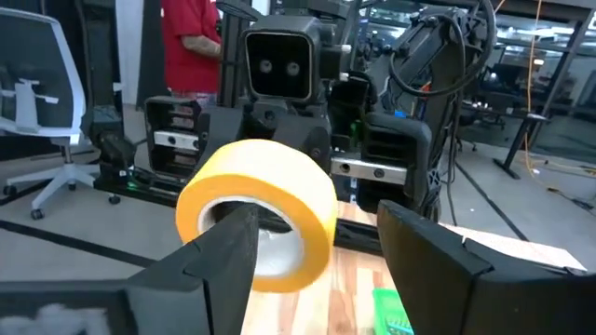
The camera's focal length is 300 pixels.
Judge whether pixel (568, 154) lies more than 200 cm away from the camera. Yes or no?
yes

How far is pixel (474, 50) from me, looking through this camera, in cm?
40.1 cm

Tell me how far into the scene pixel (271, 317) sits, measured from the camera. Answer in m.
0.406 m

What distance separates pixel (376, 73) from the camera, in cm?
31.9 cm

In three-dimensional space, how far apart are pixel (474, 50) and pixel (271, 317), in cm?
44.8 cm

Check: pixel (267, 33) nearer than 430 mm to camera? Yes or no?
yes

